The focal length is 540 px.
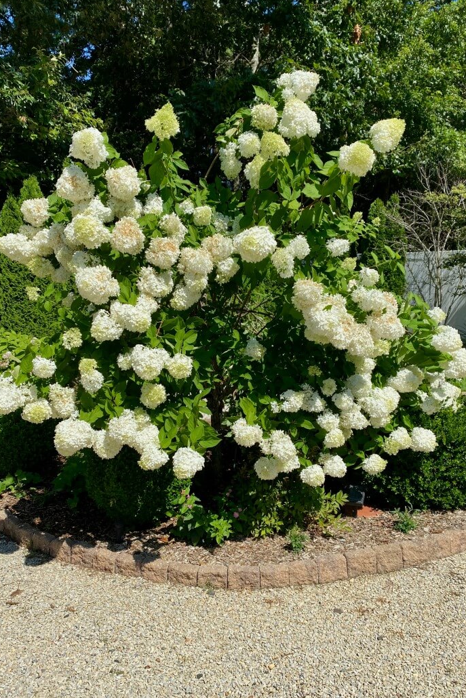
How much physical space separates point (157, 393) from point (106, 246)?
2.75 feet

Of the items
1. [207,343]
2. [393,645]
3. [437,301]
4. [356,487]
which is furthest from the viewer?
[437,301]

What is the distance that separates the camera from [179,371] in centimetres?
272

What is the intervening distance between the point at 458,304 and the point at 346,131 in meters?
4.13

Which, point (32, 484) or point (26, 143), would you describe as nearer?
point (32, 484)

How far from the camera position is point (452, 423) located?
3.79 m

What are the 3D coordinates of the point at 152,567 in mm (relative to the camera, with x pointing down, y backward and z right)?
(1281, -3154, -468)

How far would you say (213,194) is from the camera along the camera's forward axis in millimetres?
3376

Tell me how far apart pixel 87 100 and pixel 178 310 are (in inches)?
329

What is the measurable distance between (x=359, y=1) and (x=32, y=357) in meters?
9.86

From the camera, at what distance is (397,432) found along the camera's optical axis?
3345 millimetres

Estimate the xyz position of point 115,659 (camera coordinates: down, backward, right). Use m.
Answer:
(1.43, -2.48, -0.54)

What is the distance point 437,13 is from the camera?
12504mm

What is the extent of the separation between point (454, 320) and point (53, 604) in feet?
33.2

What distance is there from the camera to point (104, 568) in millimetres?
3255

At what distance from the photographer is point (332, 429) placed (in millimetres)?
3061

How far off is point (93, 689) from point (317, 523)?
1.72 metres

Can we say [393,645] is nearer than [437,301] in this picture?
Yes

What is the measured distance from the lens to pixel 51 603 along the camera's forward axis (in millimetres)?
2948

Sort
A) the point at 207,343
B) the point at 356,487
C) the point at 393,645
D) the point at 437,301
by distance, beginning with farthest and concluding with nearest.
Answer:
the point at 437,301
the point at 356,487
the point at 207,343
the point at 393,645

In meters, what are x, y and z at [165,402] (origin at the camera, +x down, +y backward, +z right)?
(0.29, -2.97, -0.37)

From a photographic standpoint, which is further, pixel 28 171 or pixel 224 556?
pixel 28 171

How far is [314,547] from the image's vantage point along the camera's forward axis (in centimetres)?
332
